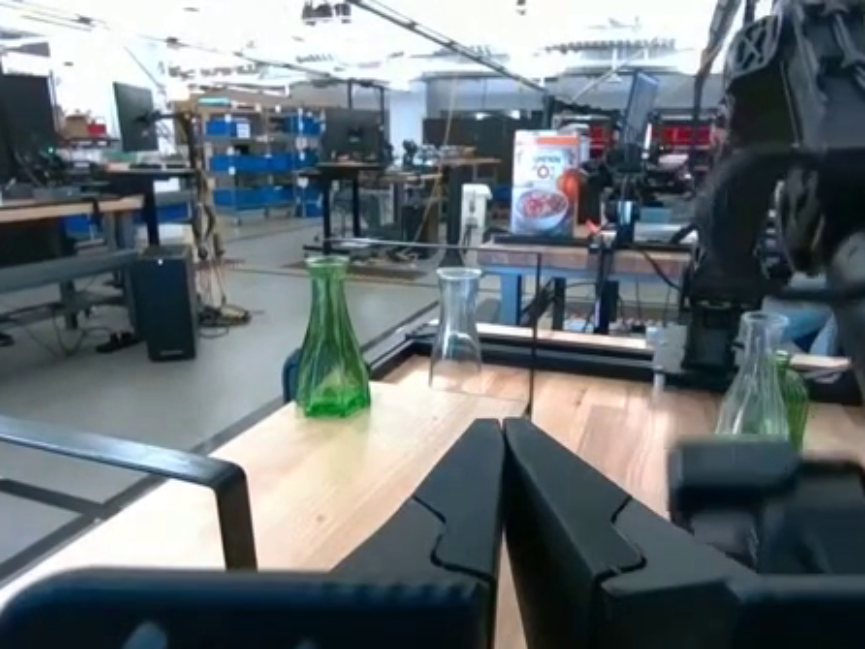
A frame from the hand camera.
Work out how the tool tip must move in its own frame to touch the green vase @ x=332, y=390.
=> left: 4.3 inches, then down: 6.5 inches, then forward: 15.1 inches
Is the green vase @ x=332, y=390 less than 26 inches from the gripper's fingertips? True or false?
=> true
